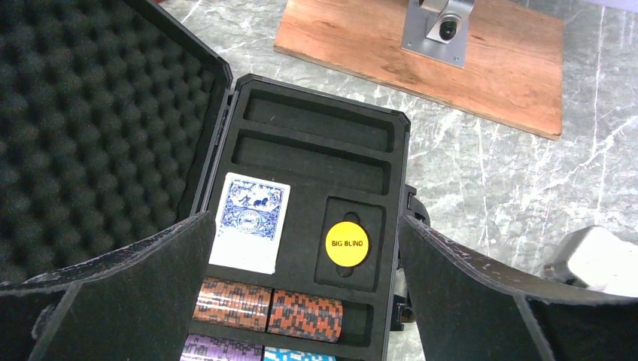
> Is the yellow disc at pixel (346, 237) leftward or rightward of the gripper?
Easy: right.
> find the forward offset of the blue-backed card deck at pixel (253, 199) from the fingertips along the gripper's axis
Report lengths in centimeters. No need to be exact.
About 11 cm.
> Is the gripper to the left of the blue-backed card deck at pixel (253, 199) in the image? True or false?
false
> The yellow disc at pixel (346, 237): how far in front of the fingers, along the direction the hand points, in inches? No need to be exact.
That'd be 4 in.
